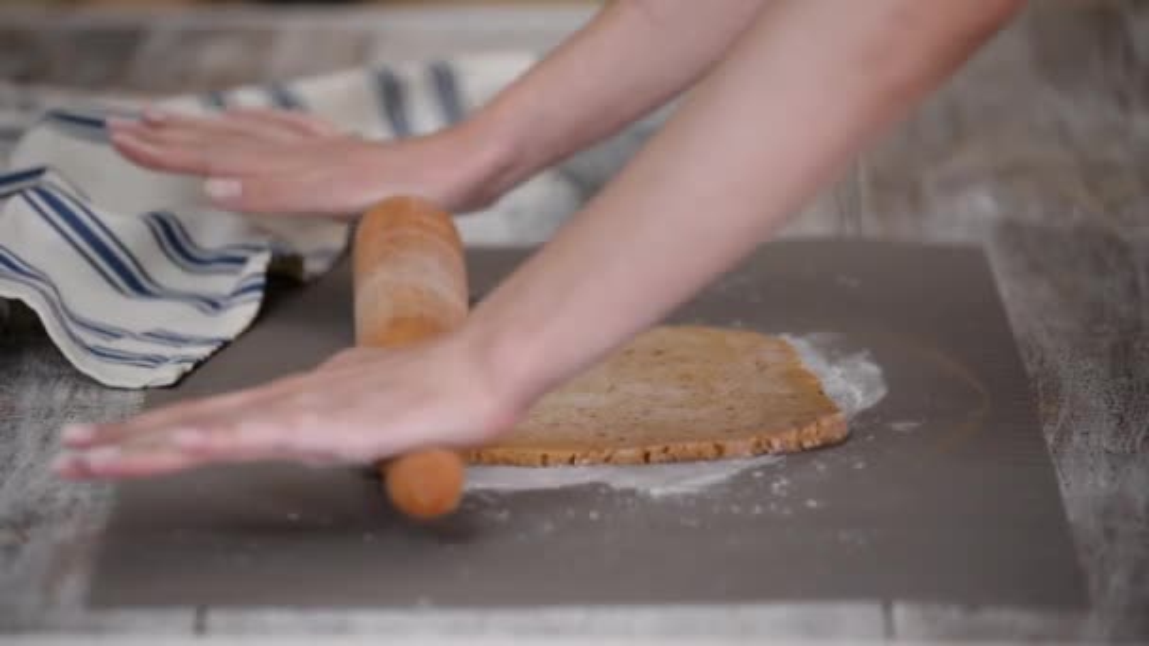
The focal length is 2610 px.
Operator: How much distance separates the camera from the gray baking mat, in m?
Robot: 1.26
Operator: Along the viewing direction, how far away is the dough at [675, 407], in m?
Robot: 1.40
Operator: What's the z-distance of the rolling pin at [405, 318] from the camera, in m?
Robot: 1.40
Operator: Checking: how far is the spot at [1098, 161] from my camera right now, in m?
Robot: 1.90
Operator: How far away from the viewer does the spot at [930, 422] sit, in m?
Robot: 1.40
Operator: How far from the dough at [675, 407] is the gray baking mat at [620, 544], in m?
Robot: 0.15
